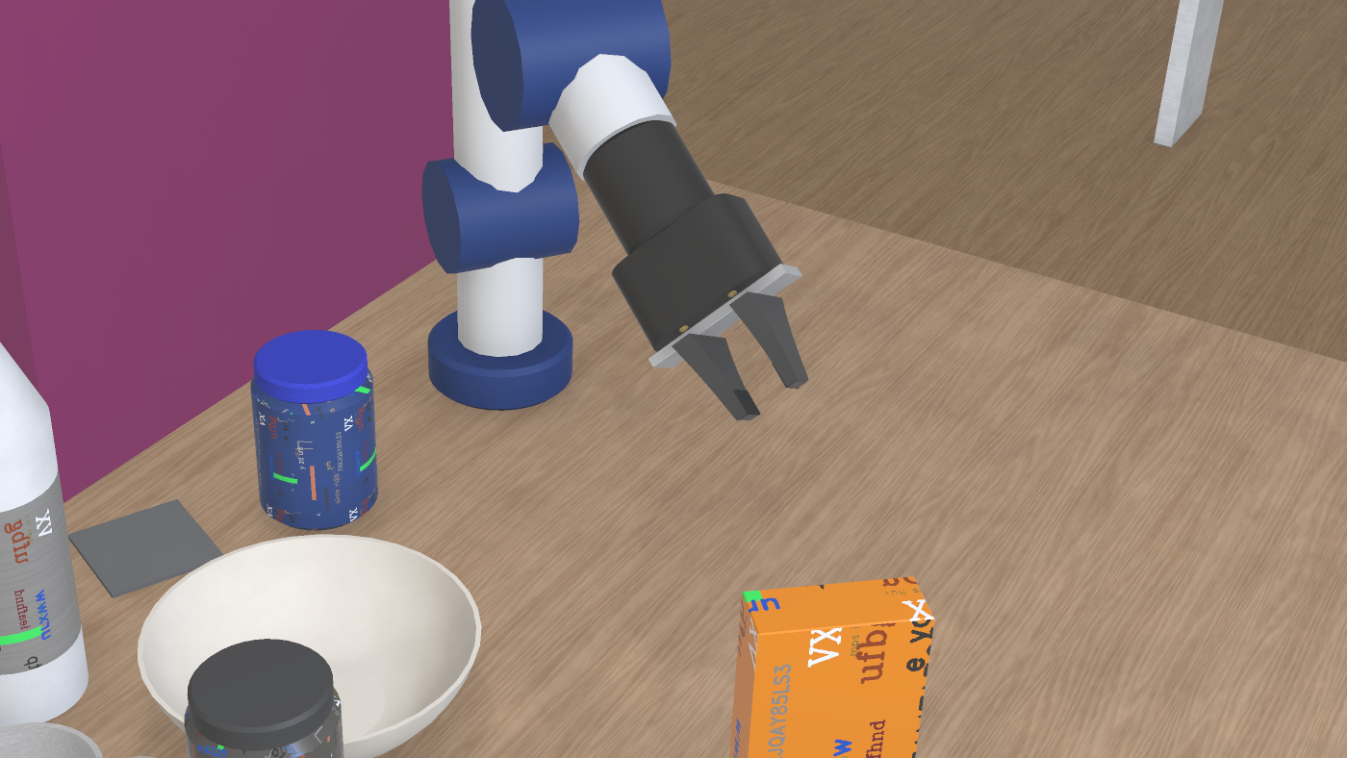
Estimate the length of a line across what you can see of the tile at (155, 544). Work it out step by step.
Real size ≈ 7.5 cm
Edges: (90, 566), (201, 529)
Apparent size = √((201 - 90)² + (566 - 529)²) = 117 px
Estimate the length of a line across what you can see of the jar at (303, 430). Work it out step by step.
Real size ≈ 7.8 cm
Edges: (254, 433), (375, 426)
Apparent size = √((375 - 254)² + (433 - 426)²) = 121 px
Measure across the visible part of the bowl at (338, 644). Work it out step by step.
Real size ≈ 19.1 cm
Edges: (149, 614), (472, 666)
Apparent size = √((472 - 149)² + (666 - 614)²) = 327 px
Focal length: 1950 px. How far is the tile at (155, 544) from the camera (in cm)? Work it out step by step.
Depth = focal length × real size / apparent size = 1950 × 7.5 / 117 = 125.0 cm
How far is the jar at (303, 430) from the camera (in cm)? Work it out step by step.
Depth = focal length × real size / apparent size = 1950 × 7.8 / 121 = 125.7 cm
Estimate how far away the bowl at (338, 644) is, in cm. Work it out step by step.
Depth = focal length × real size / apparent size = 1950 × 19.1 / 327 = 113.9 cm
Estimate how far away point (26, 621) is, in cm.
109.3
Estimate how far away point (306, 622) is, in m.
1.197
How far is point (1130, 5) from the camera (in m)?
4.540
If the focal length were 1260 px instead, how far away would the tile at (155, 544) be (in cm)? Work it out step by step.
Depth = focal length × real size / apparent size = 1260 × 7.5 / 117 = 80.8 cm
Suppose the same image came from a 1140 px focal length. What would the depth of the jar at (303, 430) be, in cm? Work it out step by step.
Depth = focal length × real size / apparent size = 1140 × 7.8 / 121 = 73.5 cm
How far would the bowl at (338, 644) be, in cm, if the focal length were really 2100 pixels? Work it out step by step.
Depth = focal length × real size / apparent size = 2100 × 19.1 / 327 = 122.7 cm
